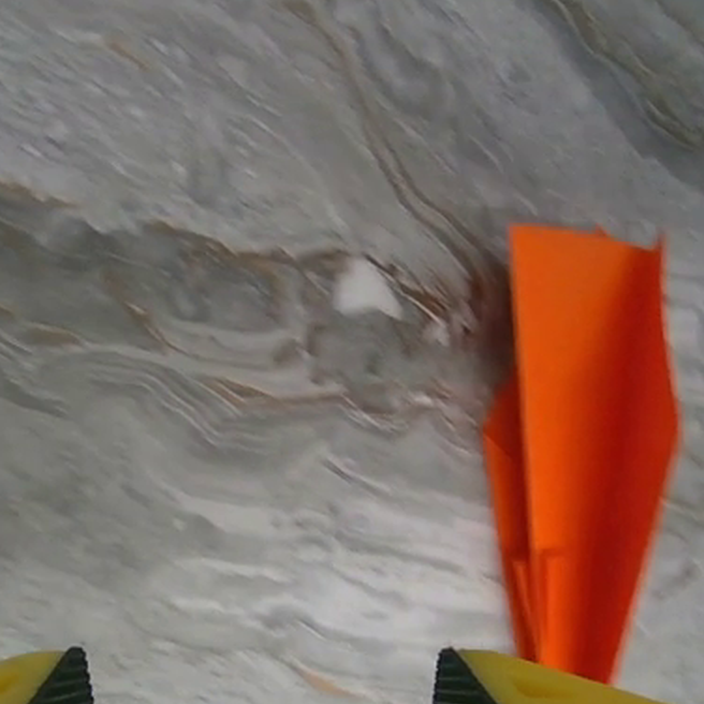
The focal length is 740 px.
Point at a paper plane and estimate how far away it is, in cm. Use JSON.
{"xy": [581, 433], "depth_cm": 22.4}
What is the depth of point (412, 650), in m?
0.209
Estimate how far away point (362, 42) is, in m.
0.235
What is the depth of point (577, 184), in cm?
26.1
